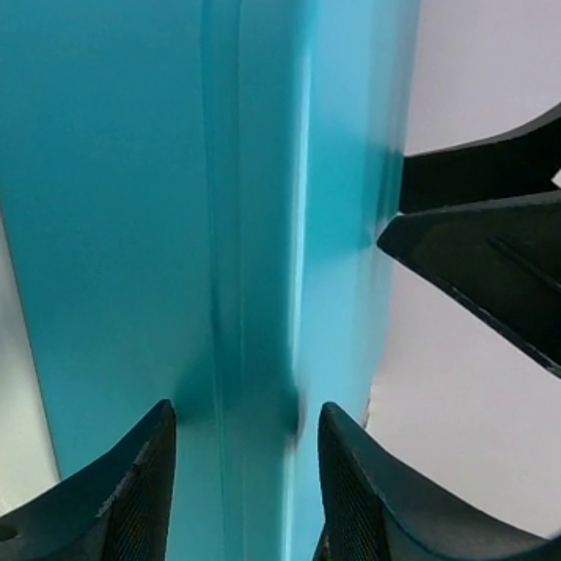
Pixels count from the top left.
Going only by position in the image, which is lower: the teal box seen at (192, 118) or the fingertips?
The fingertips.

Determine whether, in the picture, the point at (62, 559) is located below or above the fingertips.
Below.

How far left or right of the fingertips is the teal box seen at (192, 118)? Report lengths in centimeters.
Left 1 cm.

